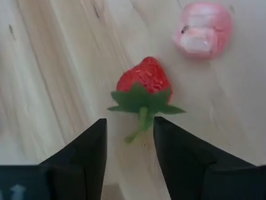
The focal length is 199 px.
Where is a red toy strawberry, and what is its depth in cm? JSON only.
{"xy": [145, 86], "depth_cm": 11.9}
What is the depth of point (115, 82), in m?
0.144
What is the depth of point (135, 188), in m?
0.136
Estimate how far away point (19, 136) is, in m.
0.179
